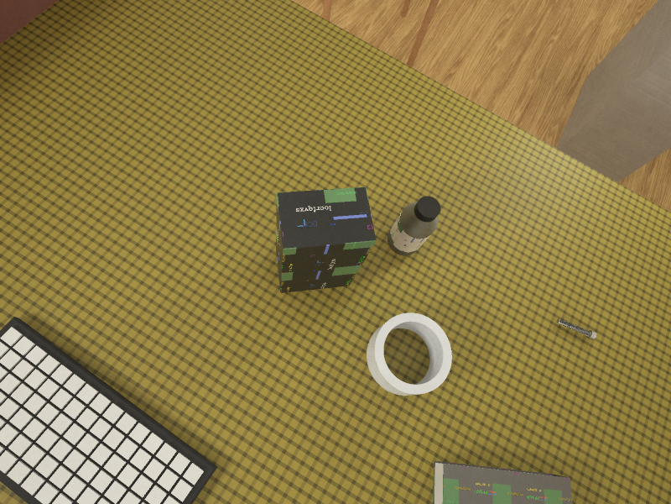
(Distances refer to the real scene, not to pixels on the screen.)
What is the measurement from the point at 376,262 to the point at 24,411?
0.455 m

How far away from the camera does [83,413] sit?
47.2cm

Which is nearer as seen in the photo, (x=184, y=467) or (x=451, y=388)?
(x=184, y=467)

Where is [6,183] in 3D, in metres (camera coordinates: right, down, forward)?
(-0.446, -0.093, 0.569)

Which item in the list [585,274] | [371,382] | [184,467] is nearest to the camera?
[184,467]

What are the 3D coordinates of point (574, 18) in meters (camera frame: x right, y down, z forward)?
(1.236, -1.205, 2.168)

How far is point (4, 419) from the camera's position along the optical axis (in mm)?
462

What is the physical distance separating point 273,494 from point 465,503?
0.722ft

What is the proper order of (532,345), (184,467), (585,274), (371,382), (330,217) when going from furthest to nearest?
(585,274), (532,345), (371,382), (184,467), (330,217)

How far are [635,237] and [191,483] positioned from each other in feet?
2.409

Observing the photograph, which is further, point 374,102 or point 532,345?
point 374,102

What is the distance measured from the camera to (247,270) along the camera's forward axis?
1.878 feet

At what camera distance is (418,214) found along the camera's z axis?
518 millimetres

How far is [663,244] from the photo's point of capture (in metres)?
0.682

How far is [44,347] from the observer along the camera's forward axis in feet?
1.617

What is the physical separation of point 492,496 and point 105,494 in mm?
430

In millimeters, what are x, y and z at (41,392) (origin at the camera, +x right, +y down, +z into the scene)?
(-331, 158, 473)

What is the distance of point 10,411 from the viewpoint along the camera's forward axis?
463mm

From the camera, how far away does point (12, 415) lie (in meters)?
0.464

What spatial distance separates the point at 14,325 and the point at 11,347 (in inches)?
1.00

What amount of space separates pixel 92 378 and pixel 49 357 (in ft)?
0.182

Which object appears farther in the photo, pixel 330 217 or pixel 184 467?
pixel 184 467

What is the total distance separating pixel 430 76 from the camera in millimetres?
1896
